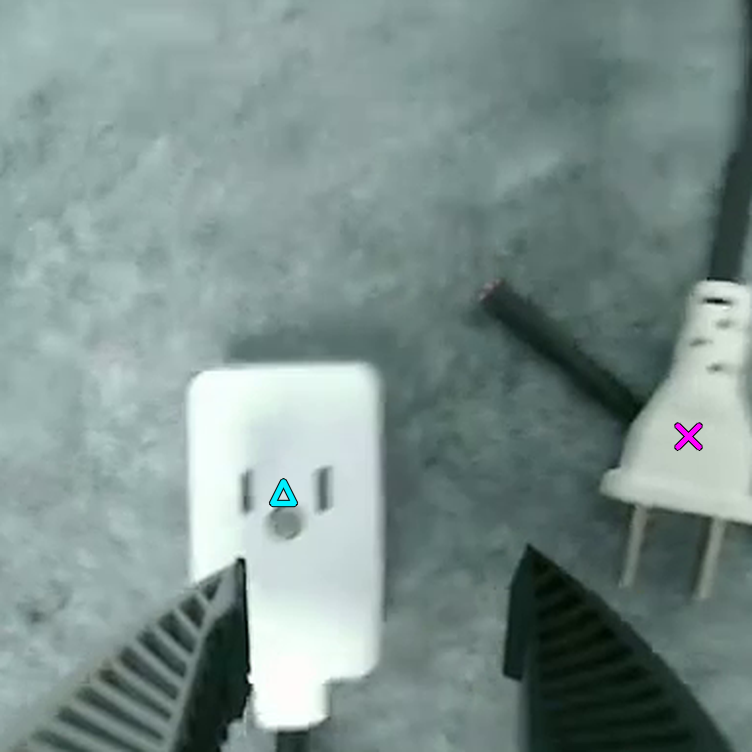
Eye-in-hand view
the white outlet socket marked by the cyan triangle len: 5.7 cm
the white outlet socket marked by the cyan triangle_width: 2.9 cm
